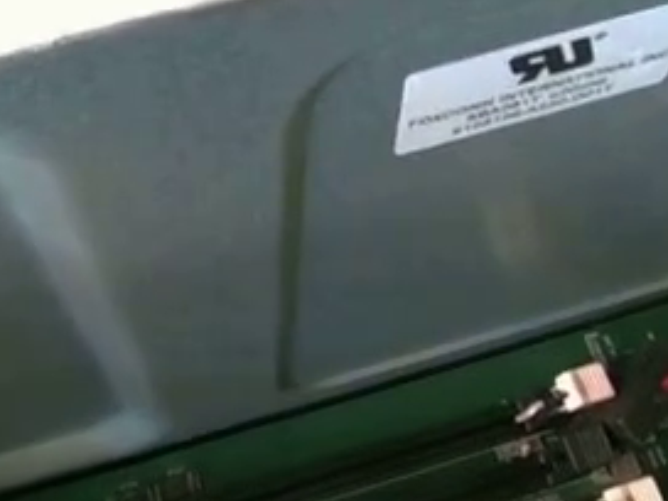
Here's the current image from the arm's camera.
From the camera's viewpoint, the farther of the spot at pixel (x=541, y=273) and the spot at pixel (x=384, y=281) is the spot at pixel (x=541, y=273).
From the camera's viewpoint, the farther of the spot at pixel (x=121, y=109) and the spot at pixel (x=168, y=364) is the spot at pixel (x=168, y=364).
From the camera's viewpoint, the farther of the spot at pixel (x=472, y=25) and the spot at pixel (x=448, y=367) is the spot at pixel (x=448, y=367).
The spot at pixel (x=141, y=222) appears at a camera distance of 0.095 meters.
The estimated distance from the spot at pixel (x=121, y=109) to the spot at pixel (x=384, y=281) is 0.069 meters.
From the spot at pixel (x=541, y=273) to the spot at pixel (x=141, y=222) it is 0.084 meters.
A straight line from the spot at pixel (x=472, y=25) to the spot at pixel (x=448, y=367) would be 0.116 meters long.
